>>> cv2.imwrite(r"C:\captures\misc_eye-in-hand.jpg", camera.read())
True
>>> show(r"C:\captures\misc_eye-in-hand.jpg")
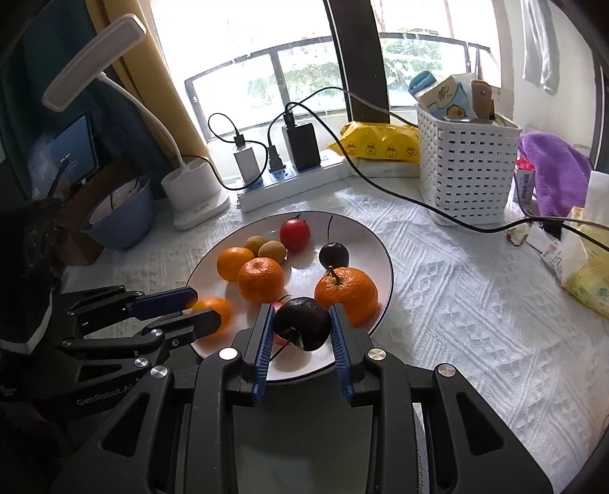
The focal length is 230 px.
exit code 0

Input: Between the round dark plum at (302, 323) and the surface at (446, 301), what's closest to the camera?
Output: Should be the round dark plum at (302, 323).
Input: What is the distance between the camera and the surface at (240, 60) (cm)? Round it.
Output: The depth is 130 cm.
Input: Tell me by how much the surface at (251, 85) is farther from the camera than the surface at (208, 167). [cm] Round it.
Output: Estimated 112 cm.
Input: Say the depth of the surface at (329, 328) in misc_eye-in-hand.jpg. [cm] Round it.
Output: It's about 11 cm away.
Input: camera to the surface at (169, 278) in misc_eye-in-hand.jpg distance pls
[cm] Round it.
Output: About 26 cm from the camera.
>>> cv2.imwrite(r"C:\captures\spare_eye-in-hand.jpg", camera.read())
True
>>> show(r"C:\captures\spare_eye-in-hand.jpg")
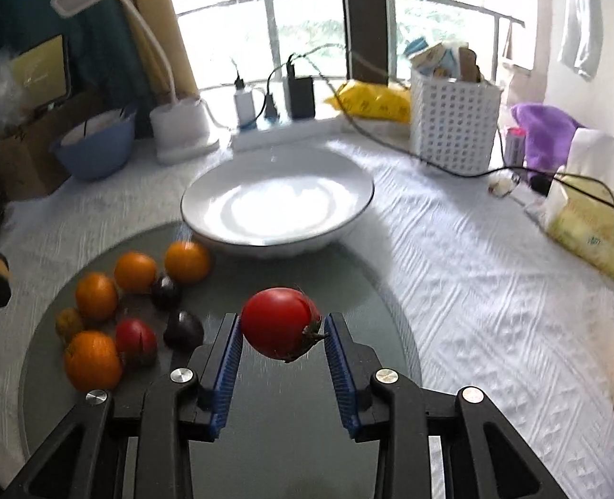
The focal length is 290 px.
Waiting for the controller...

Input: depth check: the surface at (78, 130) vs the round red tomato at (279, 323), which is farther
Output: Looks like the surface at (78, 130).
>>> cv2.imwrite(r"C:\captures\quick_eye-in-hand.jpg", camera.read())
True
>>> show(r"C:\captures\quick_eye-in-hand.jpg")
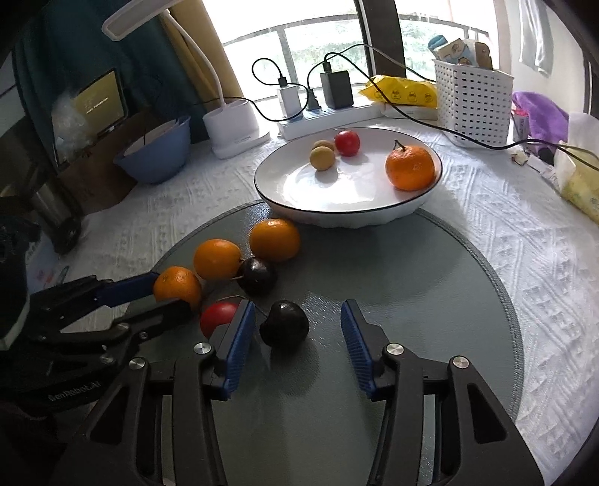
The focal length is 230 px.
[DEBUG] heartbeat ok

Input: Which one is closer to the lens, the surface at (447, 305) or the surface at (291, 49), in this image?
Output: Closer: the surface at (447, 305)
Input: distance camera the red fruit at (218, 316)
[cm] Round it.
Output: Around 12 cm.
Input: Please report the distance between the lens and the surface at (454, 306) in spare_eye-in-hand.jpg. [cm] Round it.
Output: Maybe 19 cm.
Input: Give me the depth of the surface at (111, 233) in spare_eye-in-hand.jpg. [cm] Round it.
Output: Maybe 28 cm.
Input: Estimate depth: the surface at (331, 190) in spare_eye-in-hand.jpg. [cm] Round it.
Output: Its depth is about 29 cm.
